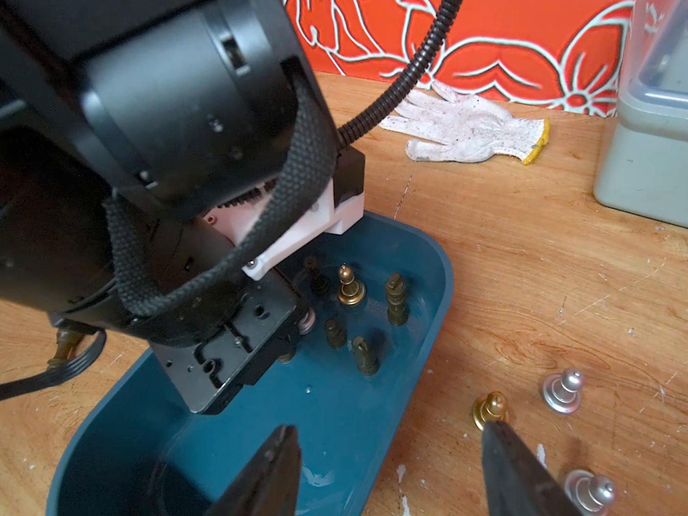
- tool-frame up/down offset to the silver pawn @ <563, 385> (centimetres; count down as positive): 8.0
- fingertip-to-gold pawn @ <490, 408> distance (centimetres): 13.2
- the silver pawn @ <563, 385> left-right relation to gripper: right
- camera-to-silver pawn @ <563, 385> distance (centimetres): 21.4
